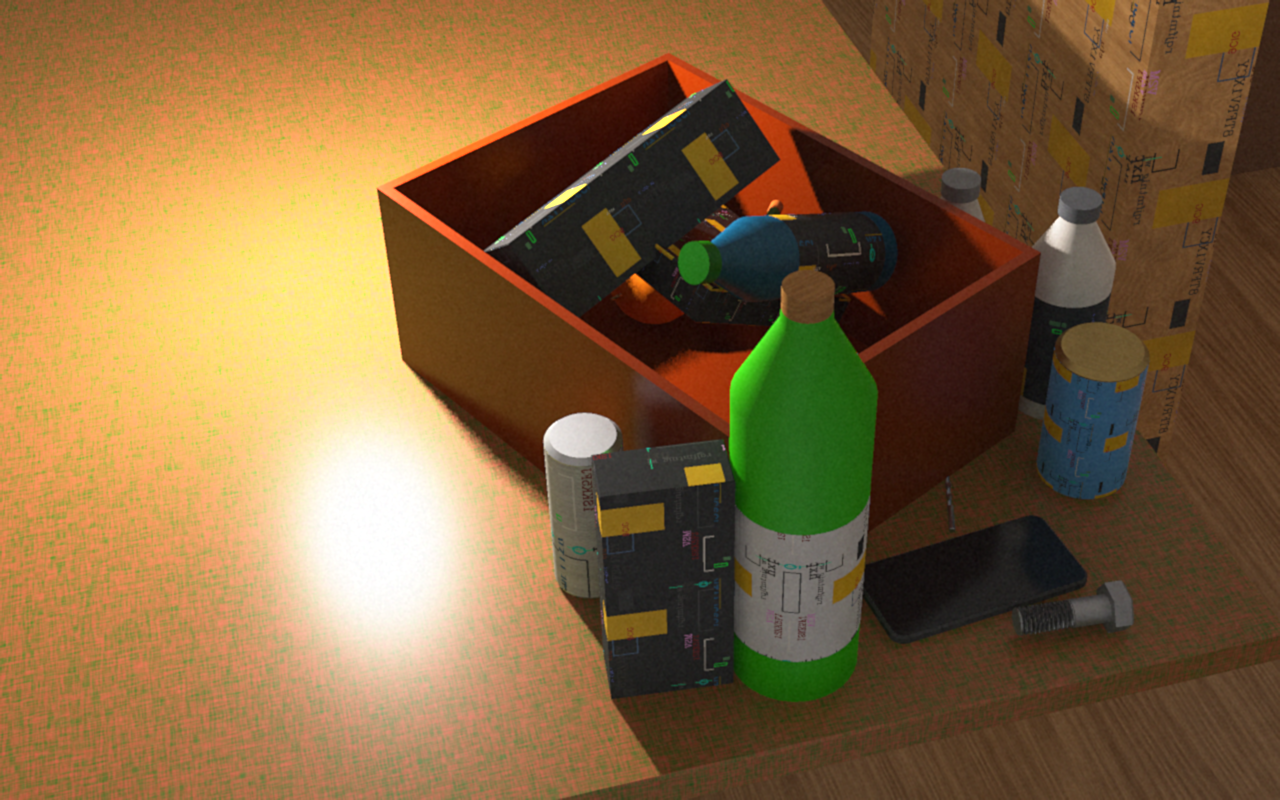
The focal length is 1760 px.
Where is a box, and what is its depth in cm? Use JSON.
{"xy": [666, 566], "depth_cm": 110.4}
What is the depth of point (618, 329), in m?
1.479
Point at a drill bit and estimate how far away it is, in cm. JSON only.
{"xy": [950, 506], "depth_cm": 130.3}
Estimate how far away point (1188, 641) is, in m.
1.203
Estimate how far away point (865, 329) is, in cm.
144.5
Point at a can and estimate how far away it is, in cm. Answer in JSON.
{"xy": [576, 497], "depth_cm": 118.1}
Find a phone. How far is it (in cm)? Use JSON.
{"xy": [970, 578], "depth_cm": 124.2}
